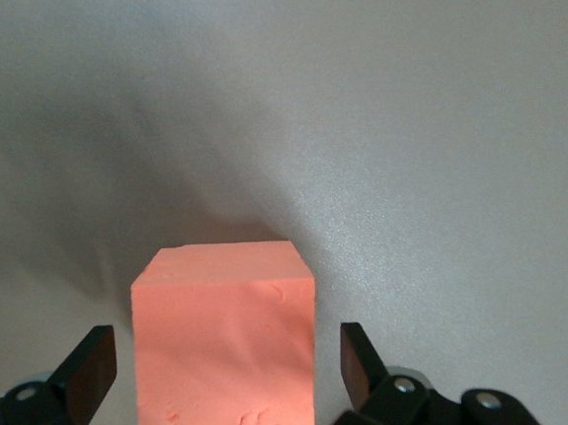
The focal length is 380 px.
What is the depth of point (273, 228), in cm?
18.3
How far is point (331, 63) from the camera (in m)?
0.18
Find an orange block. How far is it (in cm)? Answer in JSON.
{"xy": [224, 312], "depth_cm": 12.3}
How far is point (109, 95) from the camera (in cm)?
17.4
